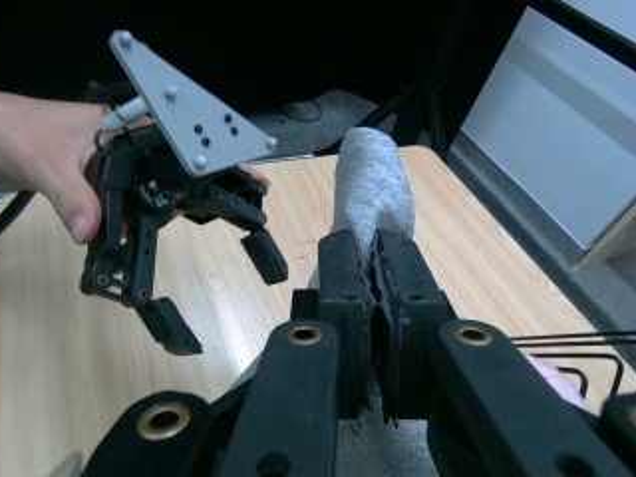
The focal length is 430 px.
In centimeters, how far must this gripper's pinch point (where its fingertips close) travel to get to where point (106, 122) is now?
18.7

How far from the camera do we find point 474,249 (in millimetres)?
558

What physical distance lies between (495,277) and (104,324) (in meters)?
0.439

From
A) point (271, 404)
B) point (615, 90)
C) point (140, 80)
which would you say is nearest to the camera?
point (271, 404)

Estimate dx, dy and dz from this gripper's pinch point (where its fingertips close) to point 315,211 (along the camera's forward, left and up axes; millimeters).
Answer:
(438, 15, 41)

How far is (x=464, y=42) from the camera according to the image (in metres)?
1.362

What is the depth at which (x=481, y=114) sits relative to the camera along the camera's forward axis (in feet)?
5.657

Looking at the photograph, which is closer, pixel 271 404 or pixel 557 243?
pixel 271 404

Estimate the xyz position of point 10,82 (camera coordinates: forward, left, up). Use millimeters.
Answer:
(1219, 859, 437)

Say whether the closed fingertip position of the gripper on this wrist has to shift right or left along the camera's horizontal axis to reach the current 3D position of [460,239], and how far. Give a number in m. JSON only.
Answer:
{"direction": "right", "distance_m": 0.177}

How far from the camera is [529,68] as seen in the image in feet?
4.910

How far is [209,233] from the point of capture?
49.5cm

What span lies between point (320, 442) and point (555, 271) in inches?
63.41

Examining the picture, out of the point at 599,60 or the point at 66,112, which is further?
the point at 599,60

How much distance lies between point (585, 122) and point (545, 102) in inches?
6.37

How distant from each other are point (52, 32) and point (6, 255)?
1.013 meters

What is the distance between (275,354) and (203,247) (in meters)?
0.430

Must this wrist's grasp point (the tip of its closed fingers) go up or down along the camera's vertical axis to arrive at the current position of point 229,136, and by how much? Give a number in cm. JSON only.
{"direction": "up", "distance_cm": 5.9}

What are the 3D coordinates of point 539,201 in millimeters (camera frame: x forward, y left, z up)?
(1559, -813, 135)

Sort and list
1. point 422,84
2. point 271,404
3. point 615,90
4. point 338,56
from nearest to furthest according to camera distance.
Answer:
point 271,404 → point 615,90 → point 422,84 → point 338,56

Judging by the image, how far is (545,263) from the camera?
4.799ft

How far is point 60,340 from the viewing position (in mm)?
378

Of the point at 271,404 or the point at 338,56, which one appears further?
the point at 338,56

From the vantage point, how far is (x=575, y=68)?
1.350 m

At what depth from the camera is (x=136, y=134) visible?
232mm

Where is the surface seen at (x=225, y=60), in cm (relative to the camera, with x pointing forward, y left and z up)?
(144.1, 30.7, 59.3)

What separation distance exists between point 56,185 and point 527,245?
5.112ft
